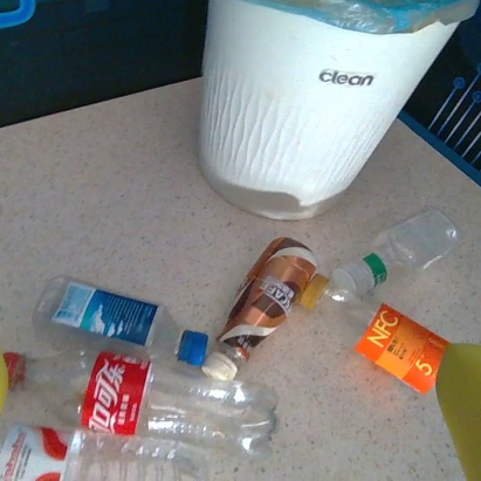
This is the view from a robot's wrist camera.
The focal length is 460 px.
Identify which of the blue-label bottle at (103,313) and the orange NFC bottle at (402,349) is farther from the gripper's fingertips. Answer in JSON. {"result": "orange NFC bottle"}
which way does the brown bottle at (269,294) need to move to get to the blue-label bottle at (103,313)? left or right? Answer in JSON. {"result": "left"}
